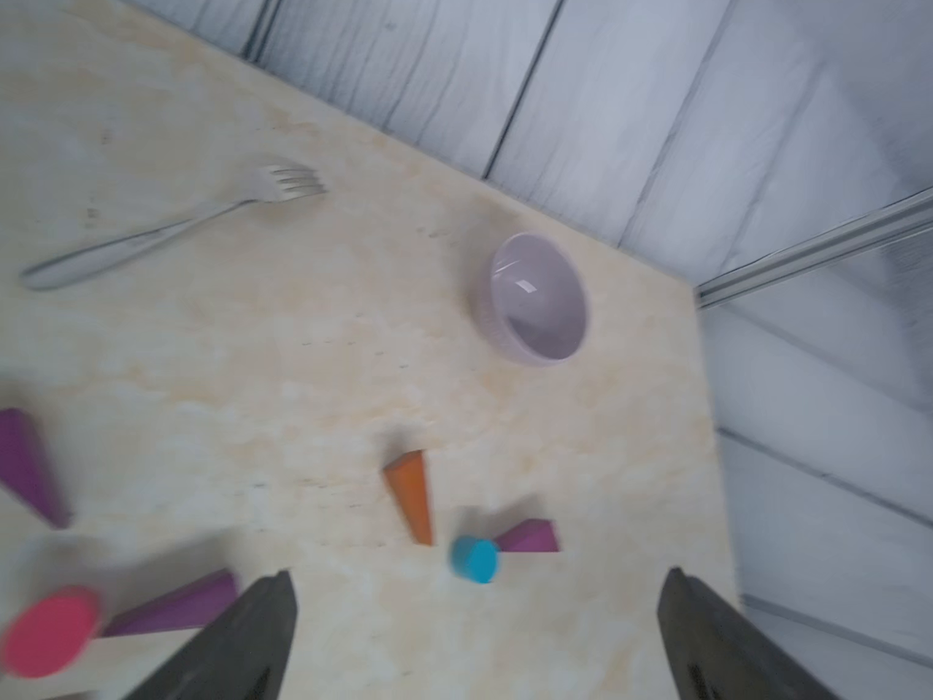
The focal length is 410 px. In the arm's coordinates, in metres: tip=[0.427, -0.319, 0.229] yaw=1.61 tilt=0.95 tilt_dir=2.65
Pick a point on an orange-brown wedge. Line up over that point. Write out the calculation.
Orange-brown wedge: pixel (407, 468)
Spot straight below the gripper: (273, 528)
Offset right in the image ≈ 0.083 m
Offset up in the image ≈ 0.036 m
Image right, in the arm's axes = (cos(yaw), sin(yaw)) = (cos(1.61), sin(1.61)) = (-0.039, 0.999)
Image up, in the arm's axes = (-sin(yaw), cos(yaw)) = (-0.999, -0.039)
Move = offset right * image right + offset up * image up = 0.083 * (-0.039, 0.999) + 0.036 * (-0.999, -0.039) = (-0.039, 0.082) m
New position = tip + move = (0.427, -0.319) + (-0.039, 0.082) = (0.388, -0.237) m
Length of the move = sqrt((-0.039)^2 + 0.082^2) = 0.091 m
Already lined up (within 0.02 m)? 0.091 >= 0.02, so no
